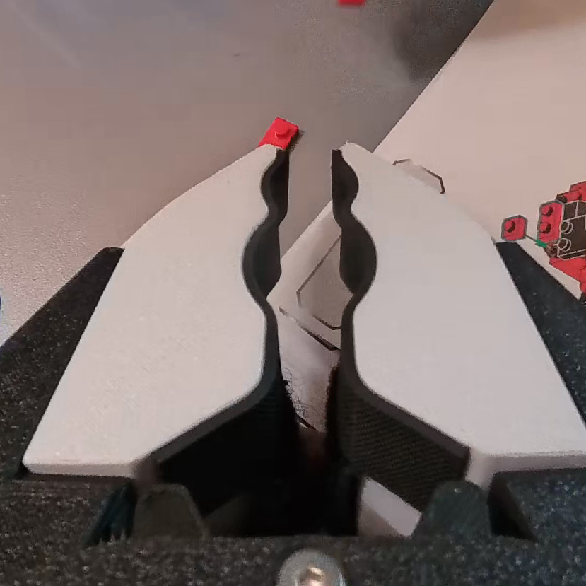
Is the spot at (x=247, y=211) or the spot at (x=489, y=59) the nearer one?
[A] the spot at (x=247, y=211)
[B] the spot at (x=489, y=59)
[A] the spot at (x=247, y=211)
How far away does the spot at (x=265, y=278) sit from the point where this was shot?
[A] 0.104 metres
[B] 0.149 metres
[A] 0.104 metres
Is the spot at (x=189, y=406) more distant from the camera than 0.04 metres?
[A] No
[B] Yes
[B] Yes
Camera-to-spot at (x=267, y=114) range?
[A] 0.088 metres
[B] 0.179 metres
[B] 0.179 metres
